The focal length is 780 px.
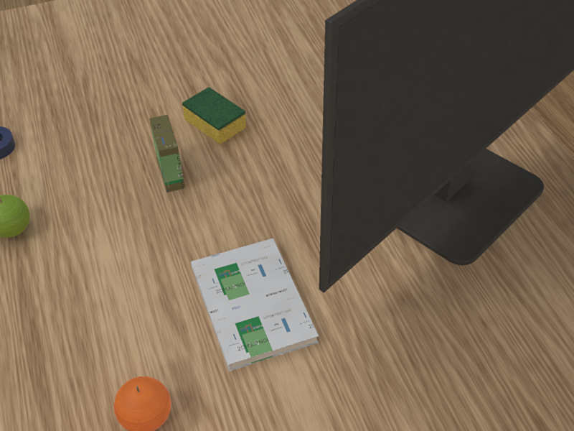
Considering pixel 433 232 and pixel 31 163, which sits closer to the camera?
pixel 433 232

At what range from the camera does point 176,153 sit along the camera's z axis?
112.1 cm

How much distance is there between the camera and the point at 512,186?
1.154 meters

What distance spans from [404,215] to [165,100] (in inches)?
20.00

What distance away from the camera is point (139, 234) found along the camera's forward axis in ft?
3.659

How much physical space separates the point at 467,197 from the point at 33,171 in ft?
2.163

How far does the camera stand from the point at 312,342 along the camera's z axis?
38.76 inches

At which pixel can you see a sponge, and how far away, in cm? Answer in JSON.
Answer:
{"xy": [214, 115], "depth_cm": 123.6}

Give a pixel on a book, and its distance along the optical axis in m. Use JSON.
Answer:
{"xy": [253, 304], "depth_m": 1.010}

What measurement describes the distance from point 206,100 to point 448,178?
42.3 centimetres

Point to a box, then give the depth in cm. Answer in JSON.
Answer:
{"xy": [167, 153], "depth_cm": 111.6}

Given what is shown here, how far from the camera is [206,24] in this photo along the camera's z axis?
57.83 inches

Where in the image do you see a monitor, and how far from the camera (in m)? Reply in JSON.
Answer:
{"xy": [431, 121], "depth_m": 0.926}

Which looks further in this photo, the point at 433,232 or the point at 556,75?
the point at 556,75

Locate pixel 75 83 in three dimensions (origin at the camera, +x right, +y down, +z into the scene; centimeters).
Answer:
(-36.6, -22.8, 135.4)

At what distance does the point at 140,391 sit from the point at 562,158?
0.734 meters

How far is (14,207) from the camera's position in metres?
1.083

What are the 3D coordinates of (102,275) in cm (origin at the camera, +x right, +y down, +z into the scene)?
(-25.1, 8.2, 106.6)

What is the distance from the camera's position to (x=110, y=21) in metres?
1.482

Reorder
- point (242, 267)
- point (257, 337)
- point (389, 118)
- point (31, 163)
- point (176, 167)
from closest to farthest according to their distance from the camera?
1. point (389, 118)
2. point (257, 337)
3. point (242, 267)
4. point (176, 167)
5. point (31, 163)

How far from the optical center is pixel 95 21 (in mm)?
1481
